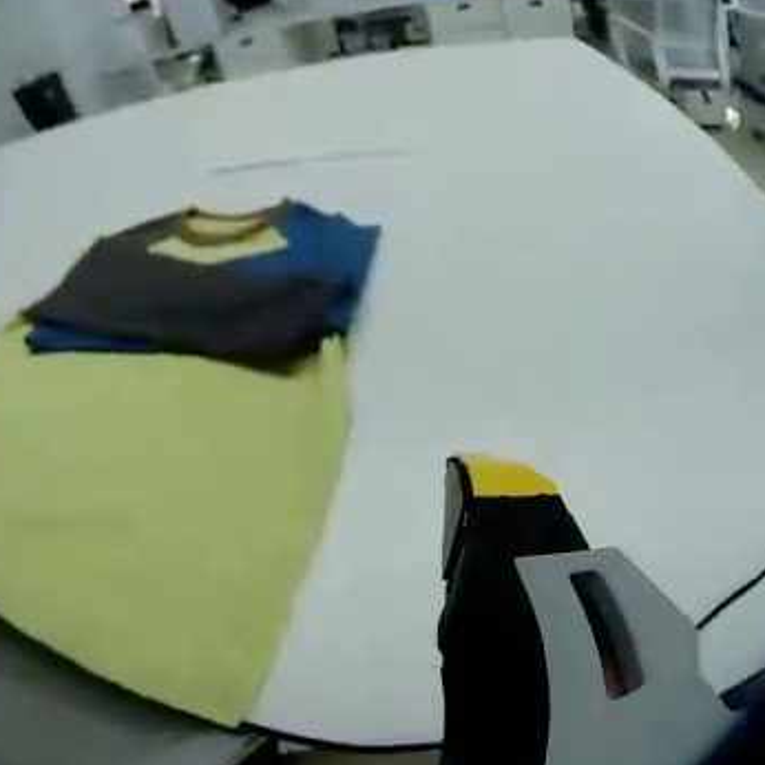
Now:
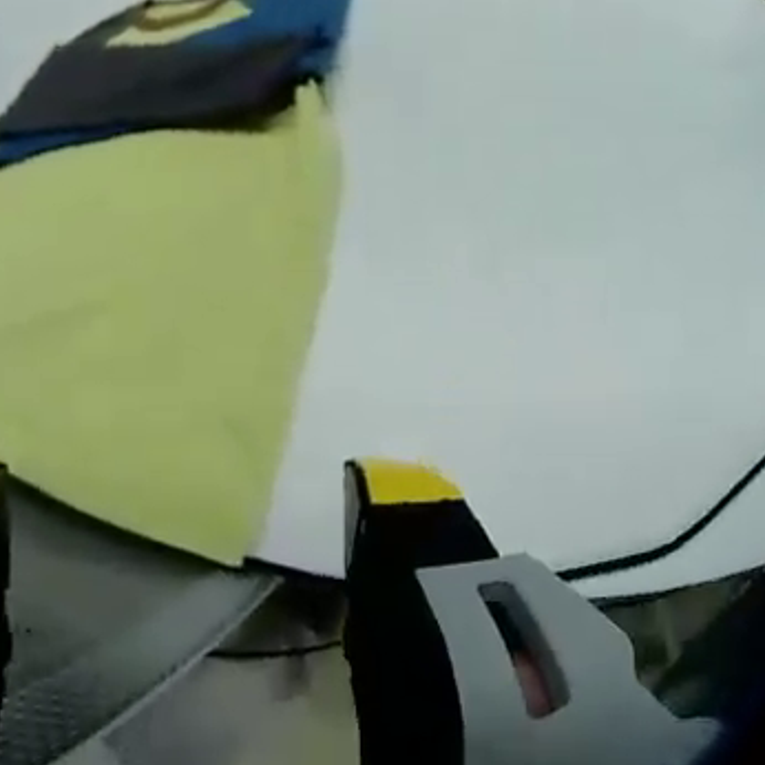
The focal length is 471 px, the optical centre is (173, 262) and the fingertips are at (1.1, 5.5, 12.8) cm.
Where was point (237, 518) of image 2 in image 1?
[234, 690]
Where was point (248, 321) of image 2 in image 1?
[260, 544]
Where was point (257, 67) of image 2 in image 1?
[287, 312]
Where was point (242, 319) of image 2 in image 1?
[254, 541]
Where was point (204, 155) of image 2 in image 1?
[230, 391]
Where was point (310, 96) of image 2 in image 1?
[334, 347]
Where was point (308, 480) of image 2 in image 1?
[302, 662]
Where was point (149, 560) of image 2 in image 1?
[147, 718]
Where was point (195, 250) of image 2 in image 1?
[217, 479]
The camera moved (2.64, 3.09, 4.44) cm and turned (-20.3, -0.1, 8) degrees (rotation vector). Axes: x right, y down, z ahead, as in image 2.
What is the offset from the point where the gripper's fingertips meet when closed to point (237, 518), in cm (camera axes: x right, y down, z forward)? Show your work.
Match in image 1: (234, 690)
Lens distortion: too large to triangulate
Estimated depth ≈ 14.9 cm
Right of the camera ≈ 2.3 cm
Down from the camera ≈ 9.1 cm
Offset = (right, down, depth) - fingertips = (2.3, 9.1, 14.9) - (1.1, 5.5, 12.8) = (1.2, 3.6, 2.1) cm
Would closing now pinch that exact spot? no
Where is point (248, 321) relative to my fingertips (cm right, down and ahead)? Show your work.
Match in image 1: (260, 544)
Lens distortion: too large to triangulate
Estimated depth ≈ 19.3 cm
Right of the camera = (x - centre x) × depth / focal length = (248 - 173) × 19.3 / 471 = 3.1 cm
Down from the camera = (y - centre y) × depth / focal length = (321 - 262) × 19.3 / 471 = 2.4 cm
Offset = (right, down, depth) - fingertips = (3.1, 2.4, 19.3) - (1.1, 5.5, 12.8) = (2.0, -3.1, 6.5) cm
Would closing now pinch that exact spot? no
